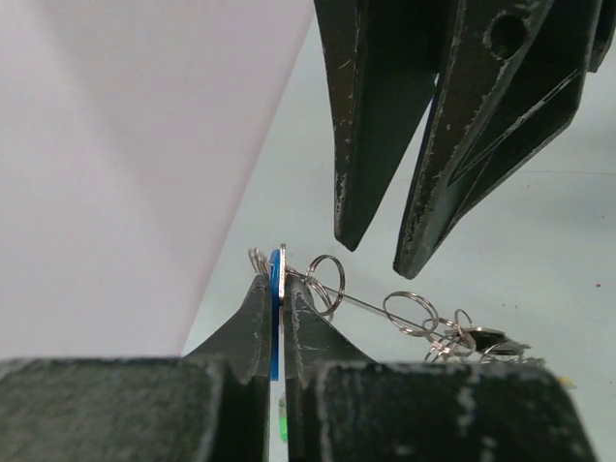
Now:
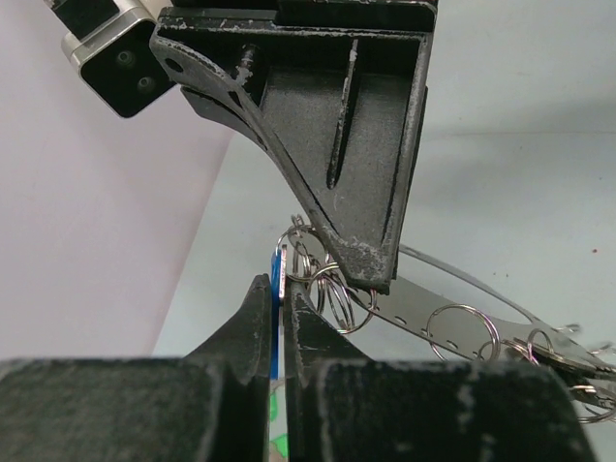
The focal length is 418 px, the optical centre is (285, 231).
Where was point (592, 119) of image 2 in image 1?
[596, 161]
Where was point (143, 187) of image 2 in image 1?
[173, 209]
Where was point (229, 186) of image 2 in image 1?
[252, 210]
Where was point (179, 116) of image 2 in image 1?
[208, 143]
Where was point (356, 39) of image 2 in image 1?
moved
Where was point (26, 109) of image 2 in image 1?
[71, 136]
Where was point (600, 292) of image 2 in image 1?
[602, 324]
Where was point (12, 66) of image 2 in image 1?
[61, 97]
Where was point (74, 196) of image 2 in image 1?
[109, 216]
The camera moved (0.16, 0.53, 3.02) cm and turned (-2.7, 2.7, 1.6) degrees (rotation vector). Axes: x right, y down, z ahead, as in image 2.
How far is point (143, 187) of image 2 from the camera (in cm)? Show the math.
In image 1: (173, 209)
Lens distortion: small
Without the rotation = (173, 209) rotated by (2.7, -2.7, -1.6) degrees = (150, 192)
Disparity in x = 150 - 143 = 7 px, too small to triangulate
Depth ≈ 66.3 cm
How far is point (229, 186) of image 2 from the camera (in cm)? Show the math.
In image 1: (252, 210)
Lens distortion: small
Without the rotation = (252, 210) rotated by (2.7, -2.7, -1.6) degrees = (231, 191)
Disparity in y = 191 - 186 = 5 px, too small to triangulate
Depth ≈ 69.1 cm
